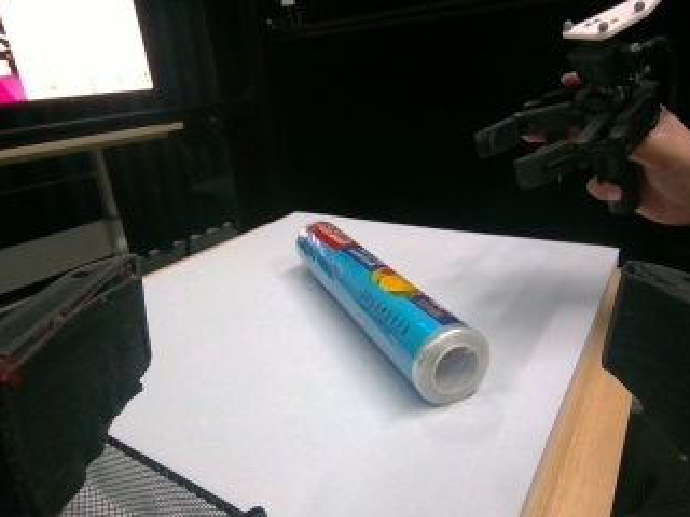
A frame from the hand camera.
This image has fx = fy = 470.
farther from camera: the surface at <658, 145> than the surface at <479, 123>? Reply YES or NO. NO
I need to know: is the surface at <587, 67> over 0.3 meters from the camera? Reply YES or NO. YES
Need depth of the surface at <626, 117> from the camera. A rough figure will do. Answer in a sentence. I'd say 0.34 meters.
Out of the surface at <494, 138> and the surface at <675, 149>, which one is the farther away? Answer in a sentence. The surface at <494, 138> is the more distant one.
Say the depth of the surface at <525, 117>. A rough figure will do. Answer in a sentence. It's 0.42 meters away.
